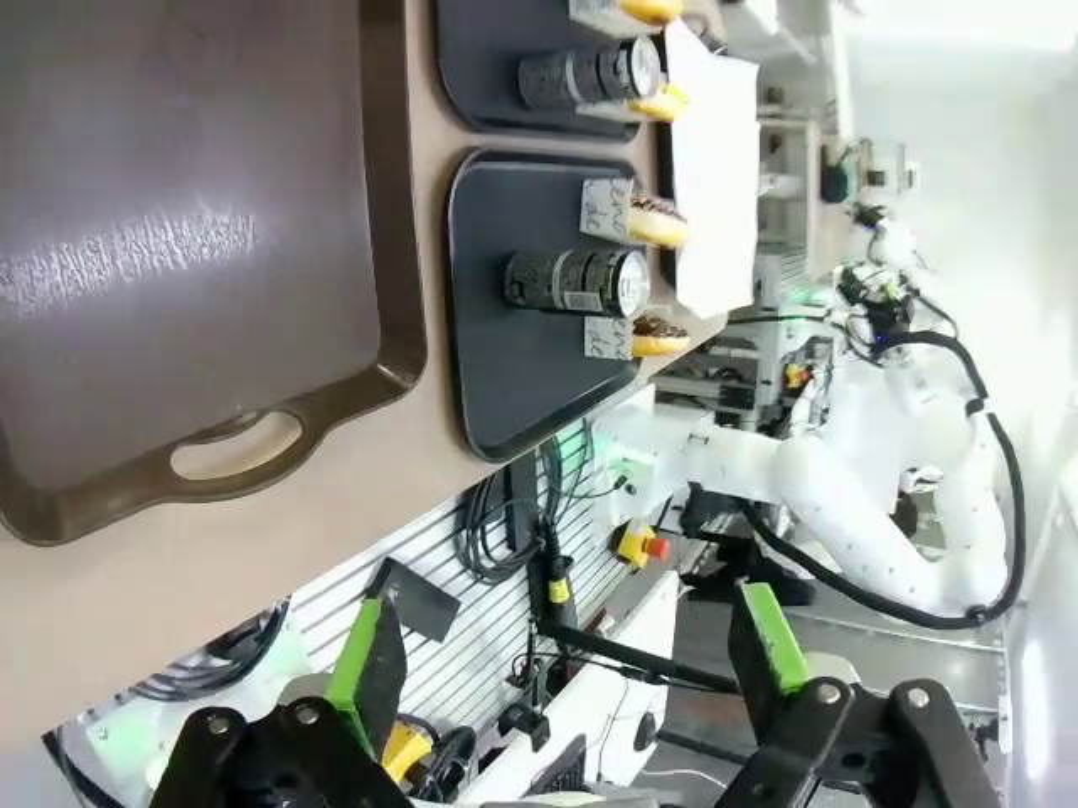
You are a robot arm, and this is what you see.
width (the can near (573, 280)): 5.1 cm.
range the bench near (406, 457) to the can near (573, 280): 18.3 cm.
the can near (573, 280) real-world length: 11.9 cm.
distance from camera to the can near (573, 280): 46.0 cm.
